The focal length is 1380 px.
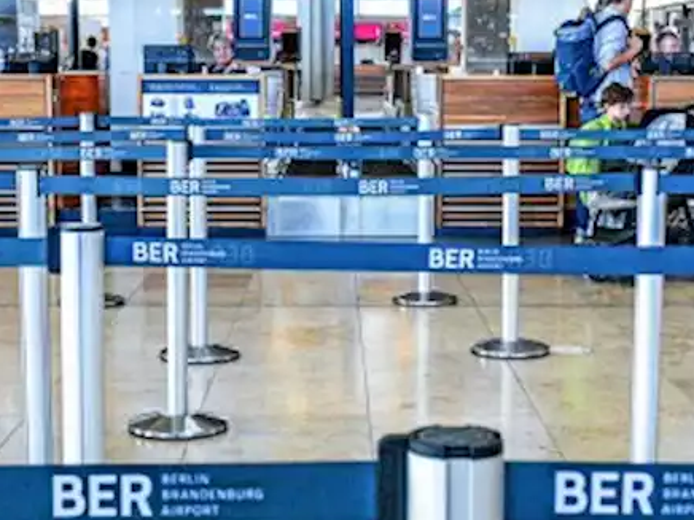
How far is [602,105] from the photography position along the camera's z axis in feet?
30.0

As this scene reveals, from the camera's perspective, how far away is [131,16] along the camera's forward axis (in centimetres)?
1501

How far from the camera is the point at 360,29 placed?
22.6 metres

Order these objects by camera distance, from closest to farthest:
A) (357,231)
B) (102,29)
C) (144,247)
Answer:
(144,247), (357,231), (102,29)

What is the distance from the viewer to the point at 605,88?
9.06 metres

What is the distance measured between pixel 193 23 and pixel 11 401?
479 inches

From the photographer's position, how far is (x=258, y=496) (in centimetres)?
171

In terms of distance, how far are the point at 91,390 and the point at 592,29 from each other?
8020 mm

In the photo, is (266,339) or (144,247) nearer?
(144,247)

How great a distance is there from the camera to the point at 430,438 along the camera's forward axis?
4.64ft

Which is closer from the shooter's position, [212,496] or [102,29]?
[212,496]

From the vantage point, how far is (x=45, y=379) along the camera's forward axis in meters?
3.95

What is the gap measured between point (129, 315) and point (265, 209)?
3227mm

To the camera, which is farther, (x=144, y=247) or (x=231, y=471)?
(x=144, y=247)

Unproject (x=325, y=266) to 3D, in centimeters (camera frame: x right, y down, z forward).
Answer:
(-5, 1, 368)

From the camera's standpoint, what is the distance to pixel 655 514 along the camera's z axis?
171 cm

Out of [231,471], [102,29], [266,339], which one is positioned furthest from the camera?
[102,29]

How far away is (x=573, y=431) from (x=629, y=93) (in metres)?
4.31

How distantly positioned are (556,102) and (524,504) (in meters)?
9.86

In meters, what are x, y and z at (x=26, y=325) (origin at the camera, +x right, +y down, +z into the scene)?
(-0.90, 0.18, 3.98)

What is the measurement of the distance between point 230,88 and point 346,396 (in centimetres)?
604

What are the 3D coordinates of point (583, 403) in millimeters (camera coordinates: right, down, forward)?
(981, 591, 5687)

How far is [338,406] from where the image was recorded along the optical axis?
5.70m
